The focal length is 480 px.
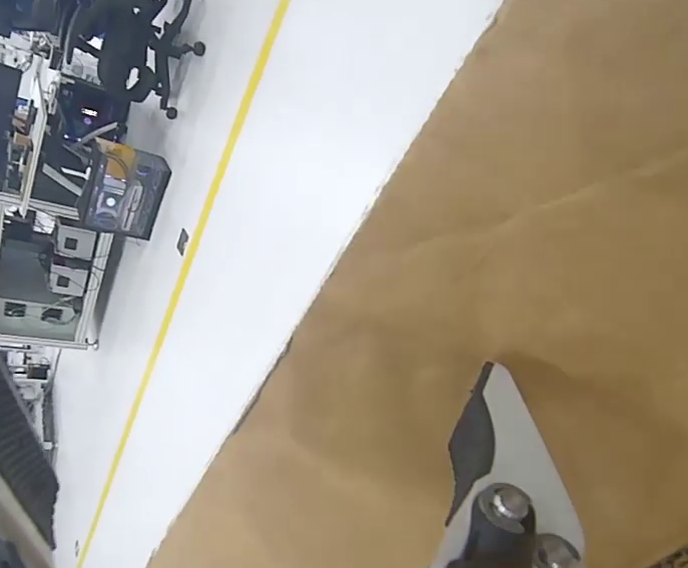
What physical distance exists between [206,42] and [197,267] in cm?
124.4

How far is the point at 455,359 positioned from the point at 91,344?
12.907ft

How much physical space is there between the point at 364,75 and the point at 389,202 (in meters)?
1.567

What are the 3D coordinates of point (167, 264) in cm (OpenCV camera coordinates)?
(-95.8, -11.5, 254.6)

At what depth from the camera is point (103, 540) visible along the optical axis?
106.96 inches

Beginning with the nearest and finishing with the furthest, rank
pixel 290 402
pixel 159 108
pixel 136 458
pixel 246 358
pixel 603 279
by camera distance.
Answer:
pixel 603 279, pixel 290 402, pixel 246 358, pixel 136 458, pixel 159 108

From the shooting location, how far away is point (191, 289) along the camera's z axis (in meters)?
2.261

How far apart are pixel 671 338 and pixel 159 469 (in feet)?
8.234

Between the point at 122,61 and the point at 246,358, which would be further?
the point at 122,61

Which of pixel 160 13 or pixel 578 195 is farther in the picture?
pixel 160 13

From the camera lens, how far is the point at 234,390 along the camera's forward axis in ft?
5.970

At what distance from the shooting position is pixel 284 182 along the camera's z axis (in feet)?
5.878

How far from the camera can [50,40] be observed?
10.158 ft

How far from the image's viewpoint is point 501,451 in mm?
97

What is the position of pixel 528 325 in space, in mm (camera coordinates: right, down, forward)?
(43, 10, 125)

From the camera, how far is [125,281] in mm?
3065

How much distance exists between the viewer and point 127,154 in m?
2.631

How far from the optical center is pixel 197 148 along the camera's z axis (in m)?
2.450

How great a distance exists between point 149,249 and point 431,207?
294.4cm

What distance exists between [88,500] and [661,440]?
3.843 metres

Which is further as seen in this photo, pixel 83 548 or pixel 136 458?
pixel 83 548

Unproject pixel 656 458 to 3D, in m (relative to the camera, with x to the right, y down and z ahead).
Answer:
(0.077, 0.043, 0.129)

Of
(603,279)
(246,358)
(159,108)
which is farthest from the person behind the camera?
(159,108)
